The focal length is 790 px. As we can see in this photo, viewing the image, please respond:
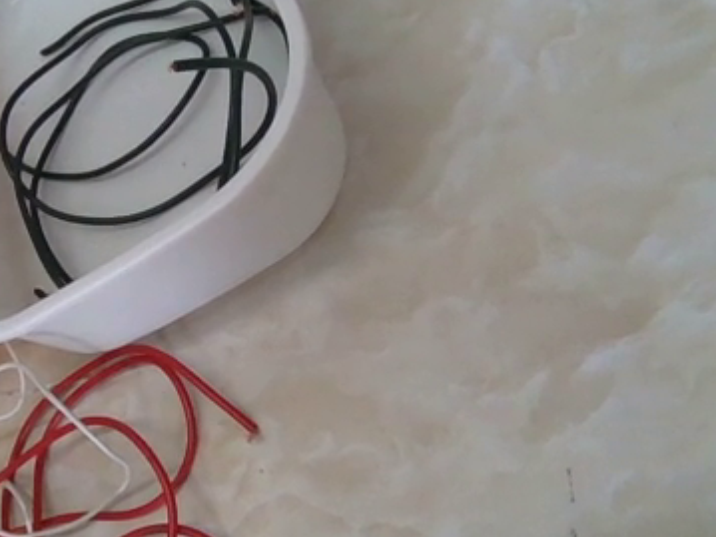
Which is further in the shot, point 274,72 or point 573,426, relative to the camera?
point 274,72

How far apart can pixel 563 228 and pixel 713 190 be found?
41mm

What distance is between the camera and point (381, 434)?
24.7 cm

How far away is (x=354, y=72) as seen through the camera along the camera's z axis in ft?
0.980

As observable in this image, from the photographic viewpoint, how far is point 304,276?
276 millimetres

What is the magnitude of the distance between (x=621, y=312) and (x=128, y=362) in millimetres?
171

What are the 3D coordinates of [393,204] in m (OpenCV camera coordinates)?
(0.012, -0.022, 0.273)

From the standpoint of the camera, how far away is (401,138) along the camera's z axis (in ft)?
0.922

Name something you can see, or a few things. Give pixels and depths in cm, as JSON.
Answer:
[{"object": "white bin", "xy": [218, 248], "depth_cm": 23.9}]

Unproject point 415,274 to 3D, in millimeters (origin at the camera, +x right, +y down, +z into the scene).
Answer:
(18, 2, 261)

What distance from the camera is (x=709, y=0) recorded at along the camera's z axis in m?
0.259

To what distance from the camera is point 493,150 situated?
0.876ft

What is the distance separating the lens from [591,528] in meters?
0.217

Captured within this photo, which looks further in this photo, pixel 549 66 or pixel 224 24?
pixel 224 24

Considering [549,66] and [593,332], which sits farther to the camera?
[549,66]

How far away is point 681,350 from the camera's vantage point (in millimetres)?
226

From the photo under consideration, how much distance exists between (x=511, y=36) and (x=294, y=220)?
9.9 centimetres

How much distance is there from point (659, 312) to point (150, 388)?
0.172 m
